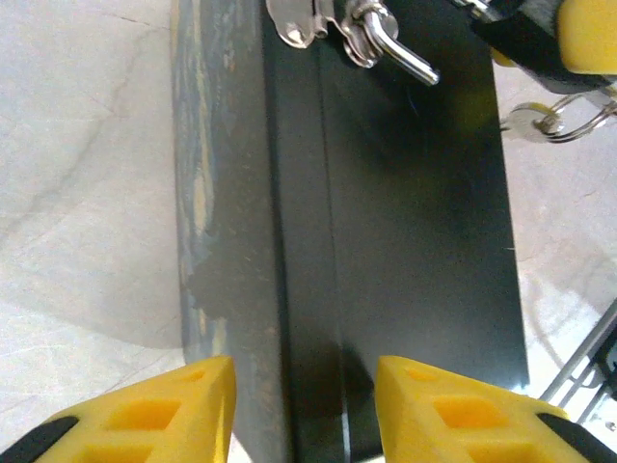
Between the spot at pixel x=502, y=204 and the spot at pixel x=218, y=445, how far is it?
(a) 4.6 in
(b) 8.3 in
a
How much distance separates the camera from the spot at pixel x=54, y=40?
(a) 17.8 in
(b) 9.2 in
b
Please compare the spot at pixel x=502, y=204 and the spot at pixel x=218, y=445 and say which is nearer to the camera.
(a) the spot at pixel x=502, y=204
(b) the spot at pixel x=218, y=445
b
